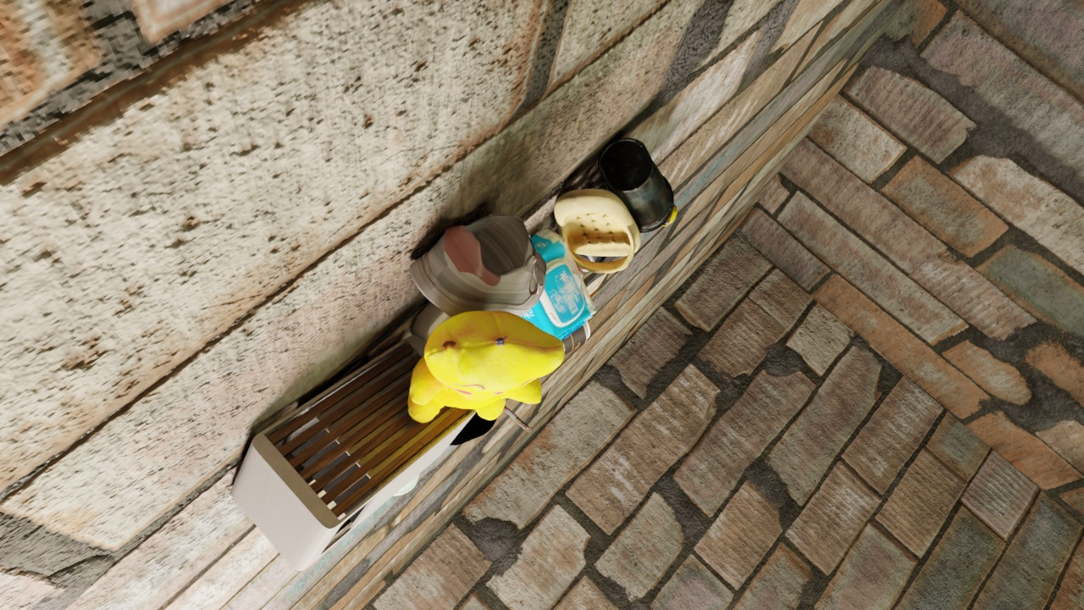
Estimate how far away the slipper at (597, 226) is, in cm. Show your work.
Edges: (559, 230), (639, 230)
Actual span across the line of sight ≈ 10.8 cm
Apparent span = 639 − 559 = 80 px
Focal length ≈ 780 px
Depth = focal length × actual span ÷ apparent span = 780 × 10.8 ÷ 80 = 105.3 cm
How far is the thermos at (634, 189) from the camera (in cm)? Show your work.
Edges: (610, 143), (664, 226)
Actual span across the line of sight ≈ 13.7 cm
Apparent span = √((664 − 610)² + (226 − 143)²) = 99 px
Depth = focal length × actual span ÷ apparent span = 780 × 13.7 ÷ 99 = 107.9 cm
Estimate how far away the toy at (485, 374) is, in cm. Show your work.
Edges: (416, 363), (561, 363)
Actual span across the line of sight ≈ 14.3 cm
Apparent span = 561 − 416 = 145 px
Depth = focal length × actual span ÷ apparent span = 780 × 14.3 ÷ 145 = 76.9 cm
